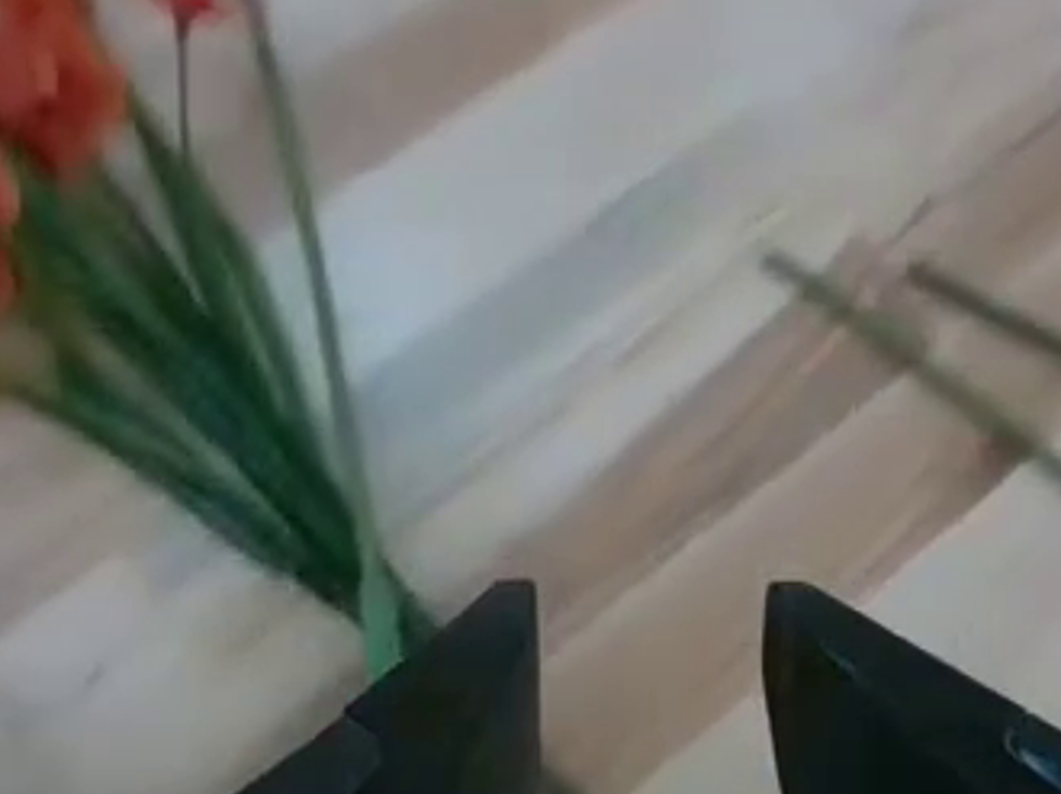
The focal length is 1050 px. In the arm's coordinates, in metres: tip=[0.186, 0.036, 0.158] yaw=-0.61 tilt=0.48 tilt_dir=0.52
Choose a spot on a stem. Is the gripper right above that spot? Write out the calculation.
Stem: at (377, 593)
Spot straight below the gripper: (460, 576)
Gap right in the picture ≈ -0.022 m
Gap up in the picture ≈ -0.003 m
Picture right, in the arm's axes = (cos(yaw), sin(yaw)) = (cos(-0.61), sin(-0.61)) = (0.820, -0.573)
Picture up, in the arm's axes = (-sin(yaw), cos(yaw)) = (0.573, 0.820)
Move = gap right × picture right + gap up × picture up = -0.022 × (0.820, -0.573) + (-0.003) × (0.573, 0.820) = (-0.020, 0.010) m
New position = tip + move = (0.186, 0.036) + (-0.020, 0.010) = (0.166, 0.046) m
Distance to move = √((-0.020)² + 0.010²) = 0.022 m
Lined up (within 0.02 m)? 0.022 ≥ 0.02, so no
